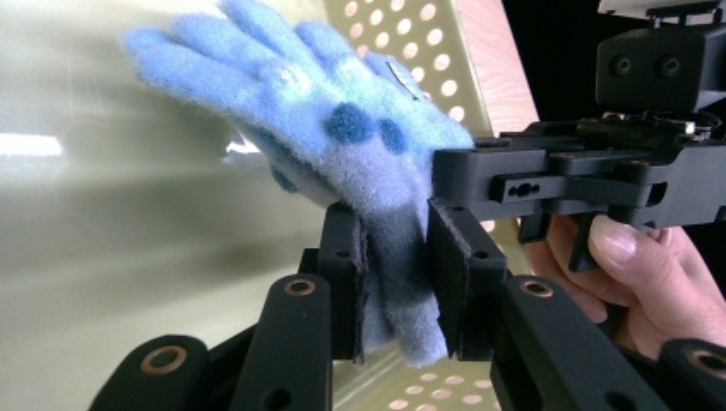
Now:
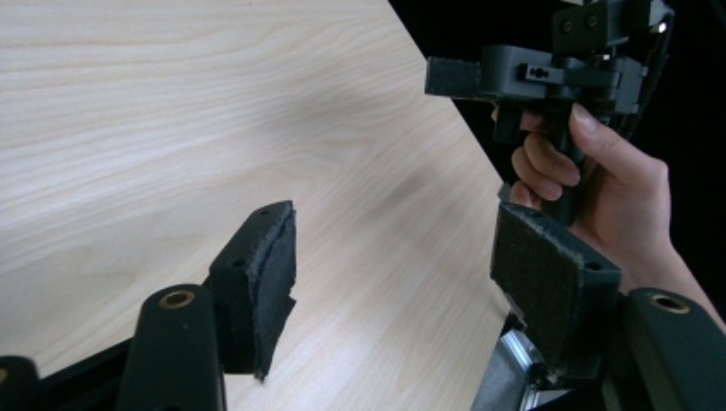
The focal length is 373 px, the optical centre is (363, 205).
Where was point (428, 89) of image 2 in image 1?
moved
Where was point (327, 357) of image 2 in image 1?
hidden
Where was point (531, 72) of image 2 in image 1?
moved
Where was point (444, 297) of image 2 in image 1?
hidden
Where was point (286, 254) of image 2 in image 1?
on the gripper
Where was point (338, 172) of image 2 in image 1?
hidden
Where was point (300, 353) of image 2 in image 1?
hidden
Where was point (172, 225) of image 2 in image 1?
hidden
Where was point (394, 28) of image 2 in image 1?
[528, 90]
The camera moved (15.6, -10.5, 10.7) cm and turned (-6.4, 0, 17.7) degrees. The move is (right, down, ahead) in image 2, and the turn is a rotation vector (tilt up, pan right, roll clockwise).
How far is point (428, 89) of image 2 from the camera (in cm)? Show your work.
Match in image 1: it moved, so can't triangulate
Estimated depth: about 23.8 cm
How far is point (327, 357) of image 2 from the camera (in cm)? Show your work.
Match in image 1: hidden, so can't triangulate
Estimated depth: about 24.4 cm
